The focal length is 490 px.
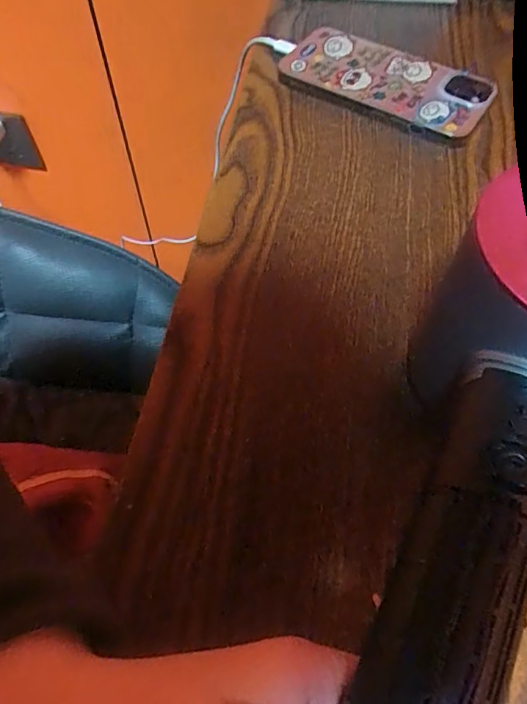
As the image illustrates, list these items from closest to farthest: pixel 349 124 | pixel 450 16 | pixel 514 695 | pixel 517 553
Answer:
pixel 517 553 < pixel 514 695 < pixel 349 124 < pixel 450 16

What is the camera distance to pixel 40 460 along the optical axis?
1.197 feet

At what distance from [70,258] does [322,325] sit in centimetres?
31.5

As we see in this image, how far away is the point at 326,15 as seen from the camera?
1.288 ft

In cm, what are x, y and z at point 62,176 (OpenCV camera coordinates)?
(-36.2, -31.4, 87.9)

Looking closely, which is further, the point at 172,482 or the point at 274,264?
the point at 274,264

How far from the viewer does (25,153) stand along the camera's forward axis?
75.5cm

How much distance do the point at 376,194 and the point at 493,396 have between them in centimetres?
18.0

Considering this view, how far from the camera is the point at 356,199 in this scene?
11.57 inches

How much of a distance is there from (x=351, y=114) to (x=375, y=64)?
0.149 ft

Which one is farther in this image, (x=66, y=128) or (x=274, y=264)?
(x=66, y=128)

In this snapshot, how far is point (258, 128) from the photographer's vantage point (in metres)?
0.322

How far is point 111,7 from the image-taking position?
20.76 inches

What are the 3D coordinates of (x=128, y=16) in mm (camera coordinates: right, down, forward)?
(-164, -407, 594)

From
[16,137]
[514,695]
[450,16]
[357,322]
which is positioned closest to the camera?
[514,695]

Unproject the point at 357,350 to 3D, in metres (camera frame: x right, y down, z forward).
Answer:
(0.047, -0.001, 0.247)

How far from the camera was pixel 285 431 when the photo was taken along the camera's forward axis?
0.739 ft

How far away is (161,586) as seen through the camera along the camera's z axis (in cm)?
19.2

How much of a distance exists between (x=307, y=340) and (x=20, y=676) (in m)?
0.173

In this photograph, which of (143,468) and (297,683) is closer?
(297,683)

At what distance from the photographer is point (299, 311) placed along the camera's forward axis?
0.256m

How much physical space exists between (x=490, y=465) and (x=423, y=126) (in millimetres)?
251

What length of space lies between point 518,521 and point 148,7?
66.3 cm
